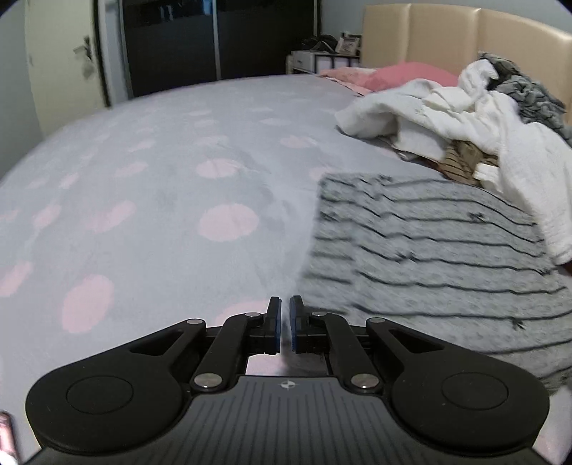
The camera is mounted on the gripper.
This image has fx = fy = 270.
Prompt: distance from pixel (61, 229) to the white towel-like cloth near (465, 107) in millimeters? Digits only.
Response: 696

Prompt: Where in the image do you see a grey bedspread, and how far from the camera (in millimeters)?
Response: (161, 179), 393 mm

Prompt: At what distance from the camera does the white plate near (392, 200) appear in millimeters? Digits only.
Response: No white plate in this image

